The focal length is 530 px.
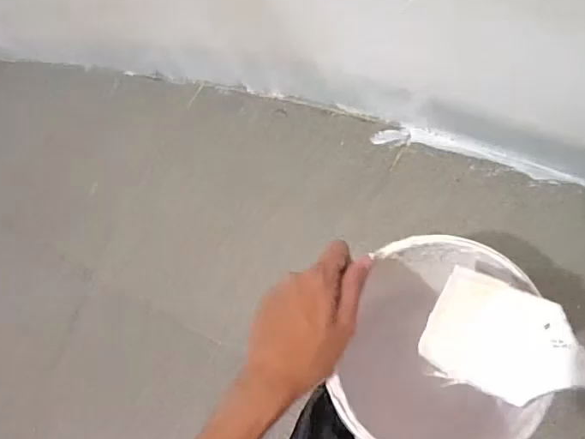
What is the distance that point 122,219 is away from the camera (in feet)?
2.808

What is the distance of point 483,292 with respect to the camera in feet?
1.148

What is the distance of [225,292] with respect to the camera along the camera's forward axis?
28.25 inches

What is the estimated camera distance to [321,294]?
362 millimetres

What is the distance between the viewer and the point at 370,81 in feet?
2.214

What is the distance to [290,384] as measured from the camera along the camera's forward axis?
32.8cm

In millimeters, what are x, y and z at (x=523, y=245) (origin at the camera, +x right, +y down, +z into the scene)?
(272, 26, 585)

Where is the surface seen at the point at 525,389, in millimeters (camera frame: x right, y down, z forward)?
(155, 113, 317)

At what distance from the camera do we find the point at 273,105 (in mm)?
822

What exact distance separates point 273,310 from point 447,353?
0.127m

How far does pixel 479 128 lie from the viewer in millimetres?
624

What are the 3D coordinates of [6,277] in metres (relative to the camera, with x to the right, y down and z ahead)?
(-0.578, 0.081, 0.938)

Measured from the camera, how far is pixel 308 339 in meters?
0.343
